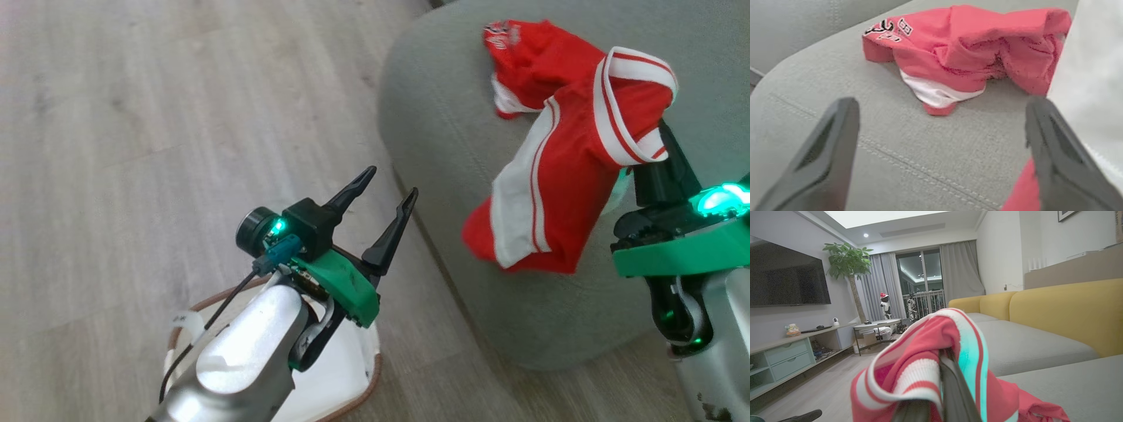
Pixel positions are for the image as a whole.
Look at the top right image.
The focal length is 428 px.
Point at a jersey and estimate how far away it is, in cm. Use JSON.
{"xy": [963, 50], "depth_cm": 41.5}
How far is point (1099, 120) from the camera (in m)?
0.195
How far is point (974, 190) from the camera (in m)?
0.376
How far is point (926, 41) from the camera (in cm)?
44.9
